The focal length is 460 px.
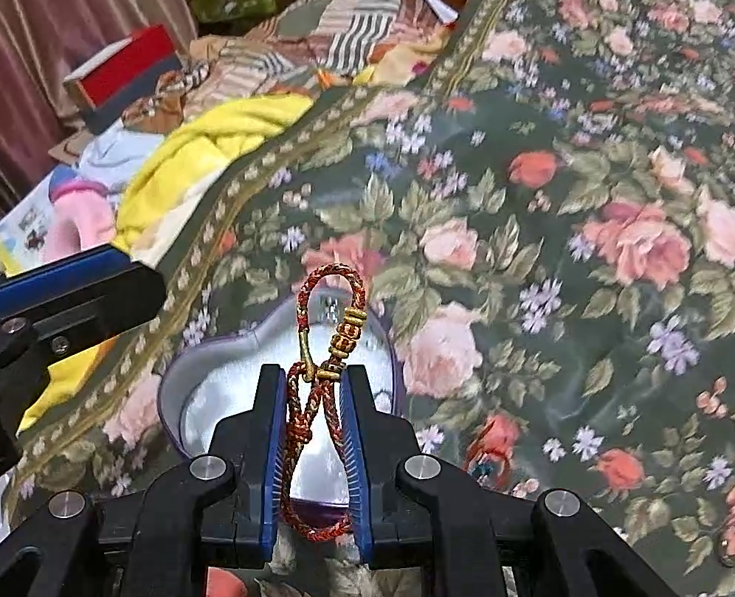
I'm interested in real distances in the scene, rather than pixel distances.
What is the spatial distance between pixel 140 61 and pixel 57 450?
3.374 ft

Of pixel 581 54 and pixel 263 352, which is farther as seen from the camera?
pixel 581 54

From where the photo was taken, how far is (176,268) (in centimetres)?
30.7

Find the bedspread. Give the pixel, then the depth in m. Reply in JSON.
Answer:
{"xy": [651, 194], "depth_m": 0.224}

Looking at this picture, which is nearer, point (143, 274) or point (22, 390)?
point (22, 390)

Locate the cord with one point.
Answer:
(328, 371)

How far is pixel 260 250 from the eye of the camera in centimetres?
26.6

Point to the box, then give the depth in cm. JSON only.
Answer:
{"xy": [202, 393], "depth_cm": 18.5}

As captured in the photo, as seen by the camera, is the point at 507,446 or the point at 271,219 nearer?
the point at 507,446

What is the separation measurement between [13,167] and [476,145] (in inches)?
63.78

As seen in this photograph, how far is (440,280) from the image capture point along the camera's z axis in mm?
236

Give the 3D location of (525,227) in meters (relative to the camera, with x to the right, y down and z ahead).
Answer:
(0.089, -0.038, 0.241)

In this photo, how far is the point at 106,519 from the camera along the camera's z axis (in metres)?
0.06

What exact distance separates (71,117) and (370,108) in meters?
1.52

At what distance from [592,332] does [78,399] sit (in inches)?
13.01

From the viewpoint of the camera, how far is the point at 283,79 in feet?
2.42

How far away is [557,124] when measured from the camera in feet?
0.90

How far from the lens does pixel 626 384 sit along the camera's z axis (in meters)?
0.19

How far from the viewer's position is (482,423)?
190mm

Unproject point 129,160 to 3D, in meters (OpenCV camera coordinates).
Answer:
(-0.373, -0.218, 0.628)
